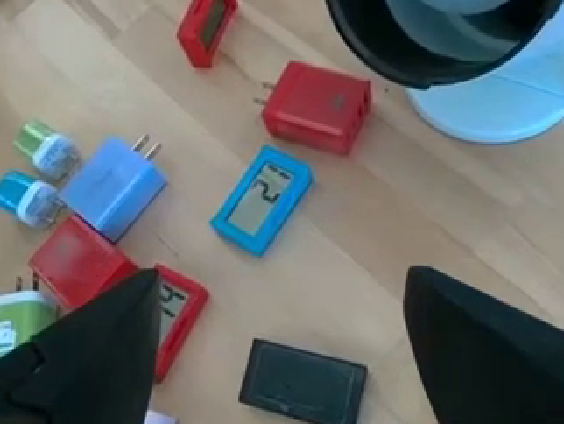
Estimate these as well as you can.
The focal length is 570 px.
Operator: If the right side of the image is trimmed away right up to the gripper, is the blue block seen at (116,184) removed?
Robot: No.
Operator: If this photo were flipped left to right, would the red block seen at (317,106) appear to the right or left of the blue block seen at (116,184)?
Robot: Left.
